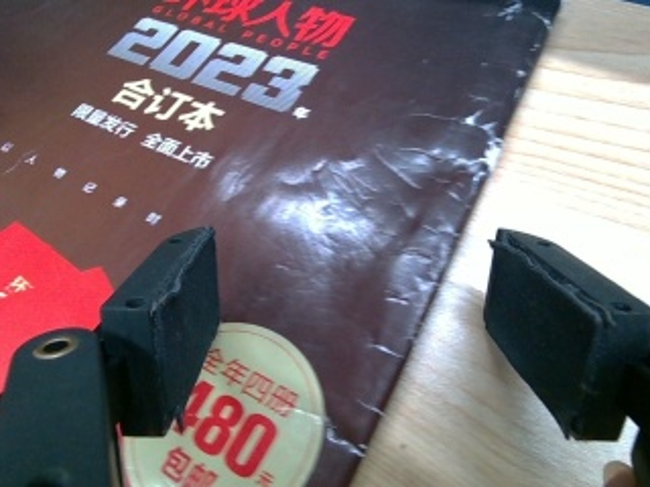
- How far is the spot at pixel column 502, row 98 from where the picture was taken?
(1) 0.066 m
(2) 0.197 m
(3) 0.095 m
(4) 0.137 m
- (4) 0.137 m
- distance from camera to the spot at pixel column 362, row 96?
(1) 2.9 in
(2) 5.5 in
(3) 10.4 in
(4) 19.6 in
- (2) 5.5 in
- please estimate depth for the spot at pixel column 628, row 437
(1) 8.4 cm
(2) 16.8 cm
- (1) 8.4 cm
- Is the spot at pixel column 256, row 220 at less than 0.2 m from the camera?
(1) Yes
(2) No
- (1) Yes
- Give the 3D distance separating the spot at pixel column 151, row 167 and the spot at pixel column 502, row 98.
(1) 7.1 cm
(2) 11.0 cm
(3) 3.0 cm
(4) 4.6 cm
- (2) 11.0 cm
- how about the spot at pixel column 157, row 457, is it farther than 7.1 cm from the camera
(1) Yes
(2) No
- (1) Yes
